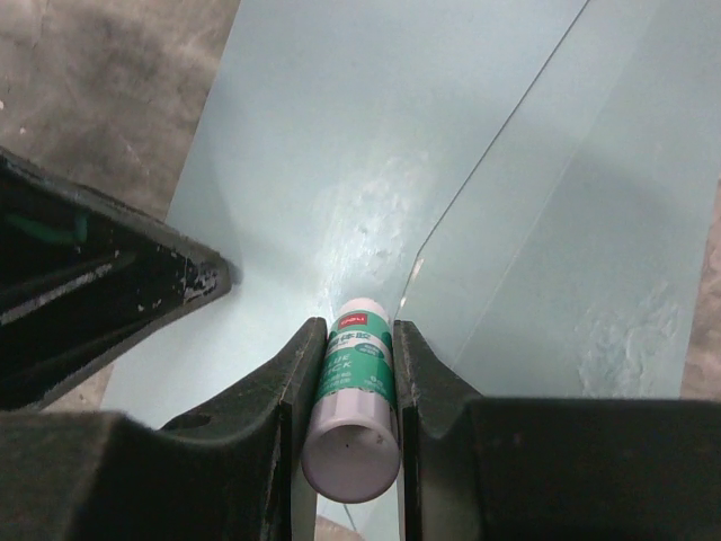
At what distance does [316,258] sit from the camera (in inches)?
6.52

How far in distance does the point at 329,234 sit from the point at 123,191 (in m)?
0.073

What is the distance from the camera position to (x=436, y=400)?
0.082 meters

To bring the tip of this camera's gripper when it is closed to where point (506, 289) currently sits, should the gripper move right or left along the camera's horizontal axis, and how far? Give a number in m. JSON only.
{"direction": "right", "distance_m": 0.047}

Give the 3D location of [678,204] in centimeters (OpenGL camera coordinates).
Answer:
(9.8, 2.0, -14.6)

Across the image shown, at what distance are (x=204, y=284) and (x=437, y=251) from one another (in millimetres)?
75

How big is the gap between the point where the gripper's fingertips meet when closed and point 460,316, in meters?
0.035

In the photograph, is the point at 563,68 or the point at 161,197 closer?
the point at 563,68

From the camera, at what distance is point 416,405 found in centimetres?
8.0

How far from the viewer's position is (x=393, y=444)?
95 mm

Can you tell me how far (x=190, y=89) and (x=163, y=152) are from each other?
0.023m

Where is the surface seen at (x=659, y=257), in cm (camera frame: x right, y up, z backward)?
(9.5, 0.4, -15.0)

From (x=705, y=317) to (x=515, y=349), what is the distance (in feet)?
0.205

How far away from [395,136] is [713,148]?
9.6cm

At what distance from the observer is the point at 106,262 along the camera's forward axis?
0.130 m

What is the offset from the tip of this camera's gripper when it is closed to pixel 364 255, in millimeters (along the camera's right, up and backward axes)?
(0, 23, -13)

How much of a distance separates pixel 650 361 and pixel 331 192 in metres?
0.120

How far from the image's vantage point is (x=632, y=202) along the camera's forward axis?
14.7cm

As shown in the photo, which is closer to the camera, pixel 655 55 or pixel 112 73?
pixel 655 55

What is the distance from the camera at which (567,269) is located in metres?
0.155

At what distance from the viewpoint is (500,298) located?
0.160 m

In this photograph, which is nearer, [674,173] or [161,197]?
[674,173]

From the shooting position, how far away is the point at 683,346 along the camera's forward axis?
0.511 ft

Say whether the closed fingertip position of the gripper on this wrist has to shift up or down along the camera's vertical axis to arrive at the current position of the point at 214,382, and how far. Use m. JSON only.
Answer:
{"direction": "down", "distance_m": 0.023}

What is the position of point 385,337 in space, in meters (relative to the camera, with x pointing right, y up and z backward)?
(0.007, -0.019, -0.137)
